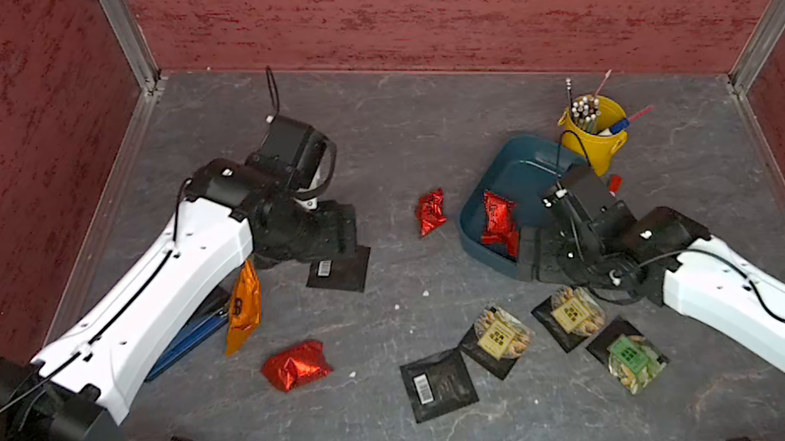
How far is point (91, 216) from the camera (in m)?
1.082
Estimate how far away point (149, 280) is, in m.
0.479
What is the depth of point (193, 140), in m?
1.137
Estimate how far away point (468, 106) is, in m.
1.195
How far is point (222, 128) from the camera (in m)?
1.151
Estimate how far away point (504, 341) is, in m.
0.893
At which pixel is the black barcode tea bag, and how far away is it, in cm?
(441, 383), 85.8 cm
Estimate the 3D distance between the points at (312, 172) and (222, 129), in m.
0.533
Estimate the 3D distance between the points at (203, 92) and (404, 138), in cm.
40.8
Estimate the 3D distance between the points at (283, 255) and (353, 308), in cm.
28.6
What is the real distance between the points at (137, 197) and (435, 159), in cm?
51.5
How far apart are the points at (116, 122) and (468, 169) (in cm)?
66.3
